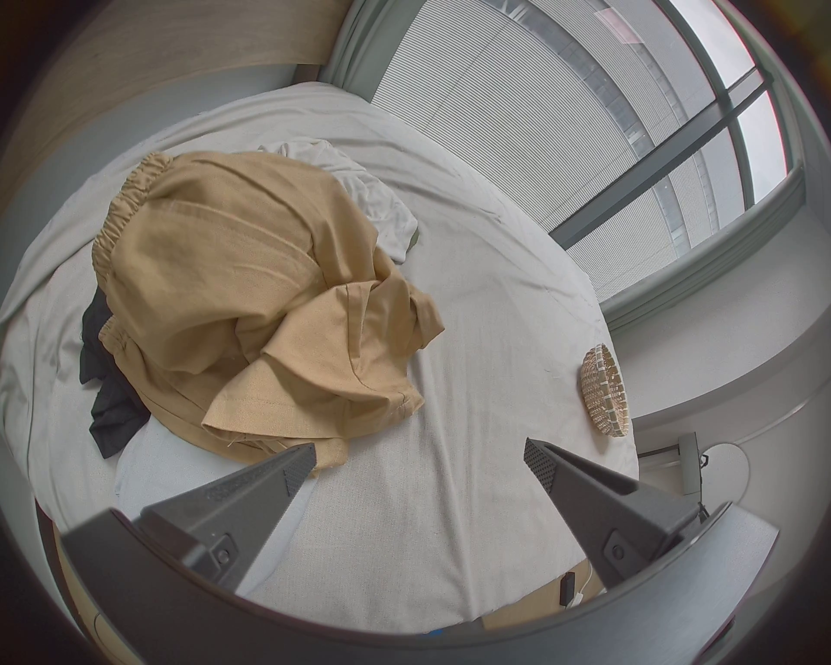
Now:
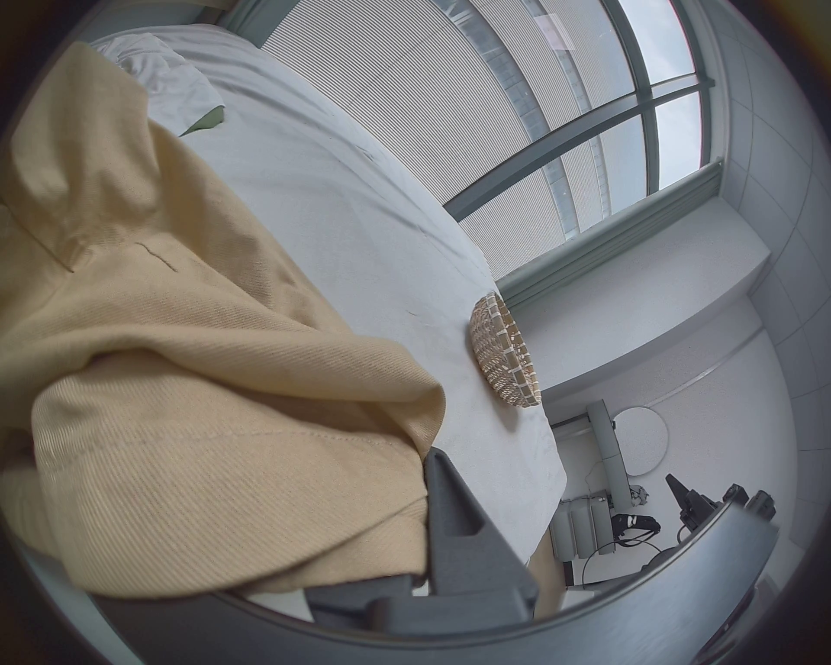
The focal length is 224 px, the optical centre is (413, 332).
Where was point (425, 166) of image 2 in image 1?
[534, 198]
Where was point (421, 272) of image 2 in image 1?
[549, 333]
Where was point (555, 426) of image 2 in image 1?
[645, 455]
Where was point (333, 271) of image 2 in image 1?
[509, 353]
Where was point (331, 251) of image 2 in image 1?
[506, 338]
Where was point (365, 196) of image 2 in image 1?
[510, 275]
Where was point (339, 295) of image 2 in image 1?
[514, 369]
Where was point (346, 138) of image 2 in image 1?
[480, 206]
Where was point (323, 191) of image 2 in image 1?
[491, 285]
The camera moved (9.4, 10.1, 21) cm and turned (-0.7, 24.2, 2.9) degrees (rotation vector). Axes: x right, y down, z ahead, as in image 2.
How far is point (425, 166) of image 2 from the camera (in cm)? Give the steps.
Same point in image 1: (534, 198)
Lens distortion: too large to triangulate
Depth by eye ≈ 107.5 cm
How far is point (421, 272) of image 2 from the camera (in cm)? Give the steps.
Same point in image 1: (549, 333)
Lens distortion: too large to triangulate
Depth by eye ≈ 43.5 cm
